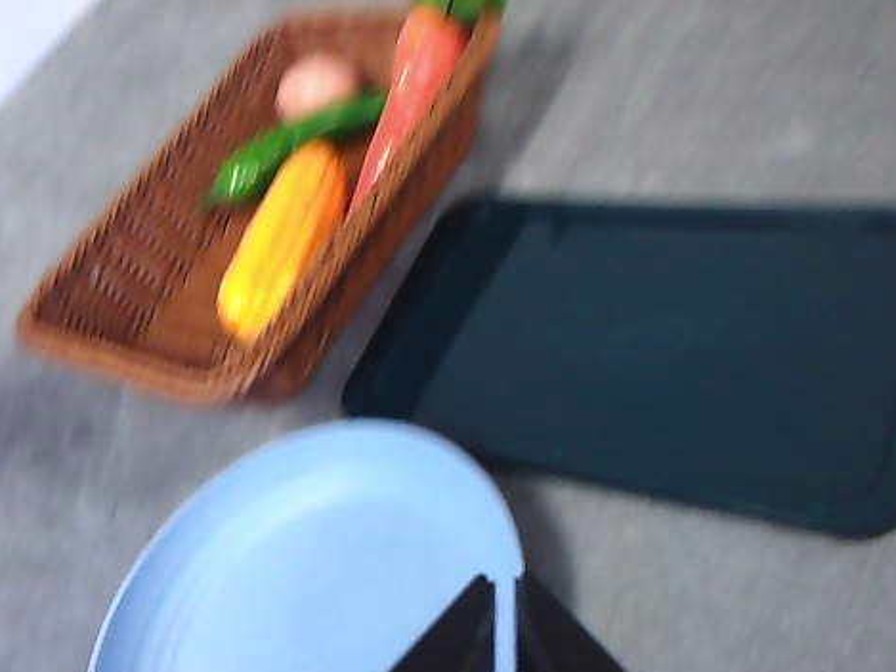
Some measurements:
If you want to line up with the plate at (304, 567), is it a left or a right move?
left

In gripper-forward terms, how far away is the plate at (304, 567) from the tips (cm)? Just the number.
23.5

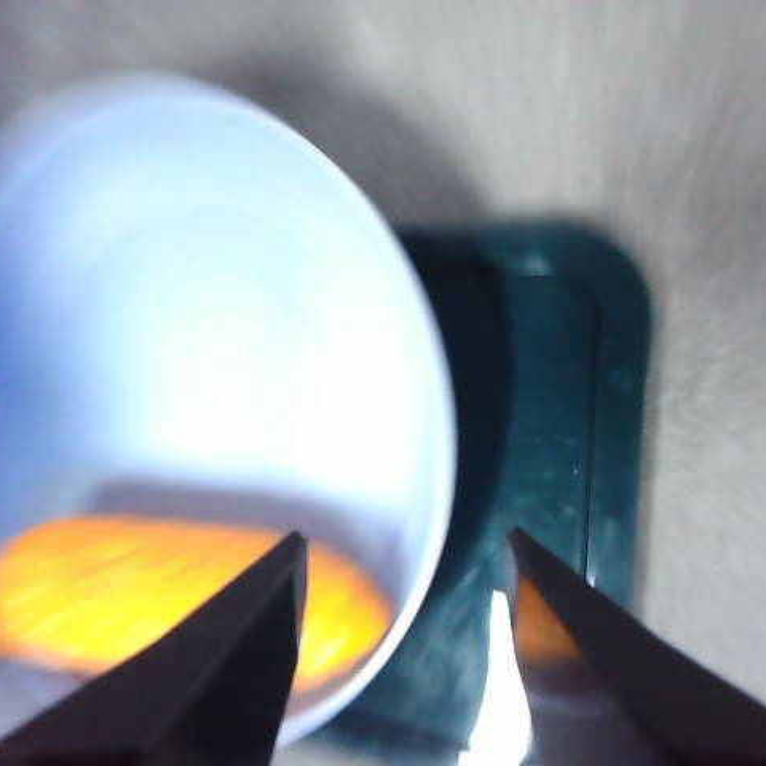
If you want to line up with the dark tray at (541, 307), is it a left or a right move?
right

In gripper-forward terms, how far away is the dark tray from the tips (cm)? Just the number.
8.4

